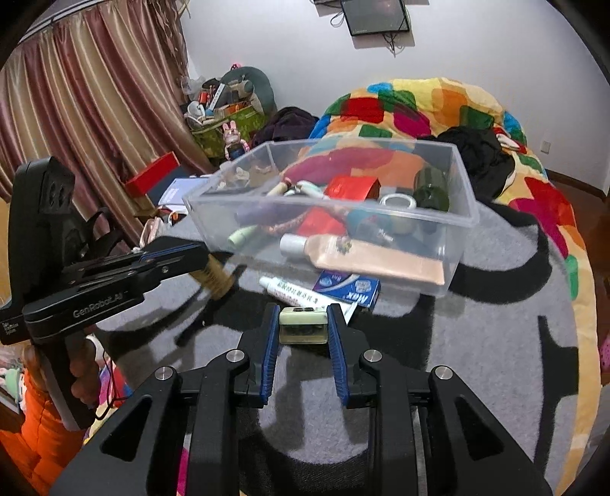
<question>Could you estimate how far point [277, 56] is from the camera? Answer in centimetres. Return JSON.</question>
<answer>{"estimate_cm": 132.9}</answer>
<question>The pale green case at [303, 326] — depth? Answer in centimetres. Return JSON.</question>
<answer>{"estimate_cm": 12.7}</answer>
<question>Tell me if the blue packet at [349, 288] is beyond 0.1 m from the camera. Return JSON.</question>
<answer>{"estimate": true}</answer>
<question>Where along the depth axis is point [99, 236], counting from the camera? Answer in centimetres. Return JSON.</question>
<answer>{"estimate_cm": 123.8}</answer>
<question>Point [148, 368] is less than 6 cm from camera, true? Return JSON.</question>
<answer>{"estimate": false}</answer>
